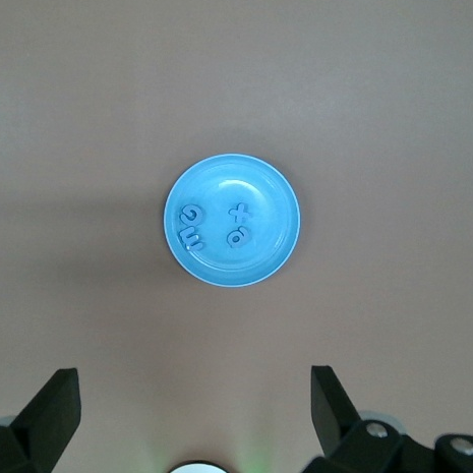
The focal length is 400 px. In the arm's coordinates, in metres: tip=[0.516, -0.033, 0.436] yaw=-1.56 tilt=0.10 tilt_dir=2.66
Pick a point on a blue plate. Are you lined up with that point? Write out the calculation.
Blue plate: pixel (231, 208)
Going straight down, the gripper lands at: (224, 211)
Gap right in the picture ≈ 0.011 m
Gap up in the picture ≈ 0.005 m
Picture right, in the arm's axes = (cos(yaw), sin(yaw)) = (cos(-1.56), sin(-1.56)) = (0.011, -1.000)
Picture up, in the arm's axes = (-sin(yaw), cos(yaw)) = (1.000, 0.011)
Move = gap right * picture right + gap up * picture up = 0.011 * (0.011, -1.000) + 0.005 * (1.000, 0.011) = (0.005, -0.011) m
Target = tip + move = (0.516, -0.033) + (0.005, -0.011) = (0.521, -0.044) m
Distance to move = sqrt(0.005^2 + (-0.011)^2) = 0.012 m
Lined up (within 0.02 m)? 0.012 < 0.02, so yes
